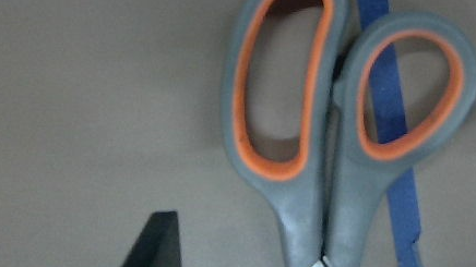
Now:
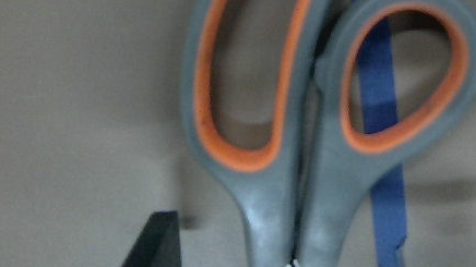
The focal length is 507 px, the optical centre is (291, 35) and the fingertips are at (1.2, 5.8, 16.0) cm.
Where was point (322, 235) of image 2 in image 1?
[347, 233]
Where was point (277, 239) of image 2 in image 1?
[308, 238]
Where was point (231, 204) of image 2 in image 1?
[267, 209]
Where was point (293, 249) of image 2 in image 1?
[322, 246]
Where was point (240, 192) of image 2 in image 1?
[275, 199]
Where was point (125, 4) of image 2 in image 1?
[169, 43]
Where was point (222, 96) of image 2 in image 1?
[255, 116]
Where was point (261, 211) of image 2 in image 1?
[293, 215]
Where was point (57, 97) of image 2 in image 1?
[113, 123]
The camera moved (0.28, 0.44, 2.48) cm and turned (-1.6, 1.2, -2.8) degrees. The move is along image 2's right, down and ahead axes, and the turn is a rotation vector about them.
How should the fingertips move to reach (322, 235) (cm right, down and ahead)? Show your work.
In image 1: (347, 233)
Lens distortion: small
Corrected for the turn = (347, 233) rotated by (1.6, -1.2, 2.8) degrees = (326, 219)
Shift in y = 219 - 235 = -16 px
Pixels from centre = 219 - 35 = 184 px
Depth = (focal length * move down - pixels from centre * move ahead) / shift = (507 * 0.44 - 184 * 2.48) / (-16) = (223.08 - 456.32) / (-16) = -233.24 / (-16) = 14.6 cm
Right of the camera = (x - centre x) * depth / focal length = (322 - 291) * 14.6 / 507 = 0.9 cm
Down from the camera = (y - centre y) * depth / focal length = (235 - 35) * 14.6 / 507 = 5.8 cm
Offset = (right, down, depth) - fingertips = (0.9, 5.8, 14.6) - (1.2, 5.8, 16.0) = (-0.3, 0.0, -1.4) cm
If I closed now, would that point be between the fingertips? yes
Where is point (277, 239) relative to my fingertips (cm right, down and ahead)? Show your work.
In image 1: (308, 238)
Lens distortion: small
Corrected for the turn = (308, 238) rotated by (1.6, -1.2, 2.8) degrees = (288, 222)
Shift in y = 222 - 239 = -17 px
Pixels from centre = 222 - 35 = 187 px
Depth = (focal length * move down - pixels from centre * move ahead) / shift = (507 * 0.44 - 187 * 2.48) / (-17) = (223.08 - 463.76) / (-17) = -240.68 / (-17) = 14.2 cm
Right of the camera = (x - centre x) * depth / focal length = (277 - 291) * 14.2 / 507 = -0.4 cm
Down from the camera = (y - centre y) * depth / focal length = (239 - 35) * 14.2 / 507 = 5.7 cm
Offset = (right, down, depth) - fingertips = (-0.4, 5.7, 14.2) - (1.2, 5.8, 16.0) = (-1.6, -0.1, -1.8) cm
If I closed now, would that point be between the fingertips? yes
